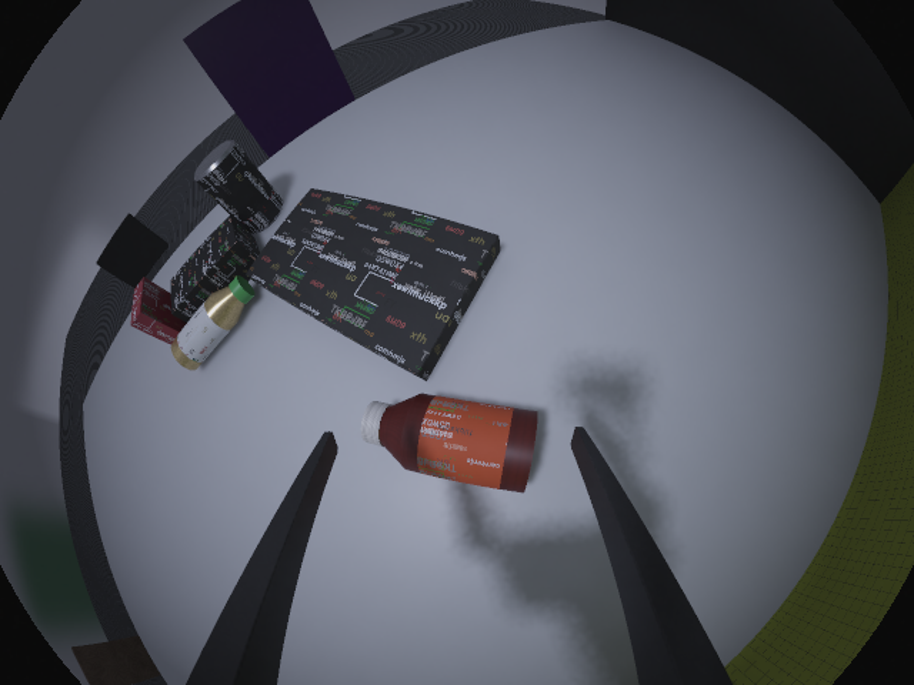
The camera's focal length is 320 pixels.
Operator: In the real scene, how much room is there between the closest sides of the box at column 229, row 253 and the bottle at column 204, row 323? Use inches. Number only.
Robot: 0.5
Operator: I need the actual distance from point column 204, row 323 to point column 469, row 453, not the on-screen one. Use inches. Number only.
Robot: 11.8
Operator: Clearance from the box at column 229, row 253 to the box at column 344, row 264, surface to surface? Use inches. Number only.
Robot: 0.4
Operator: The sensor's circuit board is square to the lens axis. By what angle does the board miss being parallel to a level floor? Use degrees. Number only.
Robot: 22
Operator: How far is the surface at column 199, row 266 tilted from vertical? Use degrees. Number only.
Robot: 90
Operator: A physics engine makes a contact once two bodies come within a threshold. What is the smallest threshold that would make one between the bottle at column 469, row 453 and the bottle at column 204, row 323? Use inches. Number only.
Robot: 7.8
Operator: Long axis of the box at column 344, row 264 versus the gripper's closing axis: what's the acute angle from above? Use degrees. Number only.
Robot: 30
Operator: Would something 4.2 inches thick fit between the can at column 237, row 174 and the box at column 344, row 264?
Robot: No
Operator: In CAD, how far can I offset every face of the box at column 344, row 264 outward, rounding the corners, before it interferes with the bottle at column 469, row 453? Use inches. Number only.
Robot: 0.6
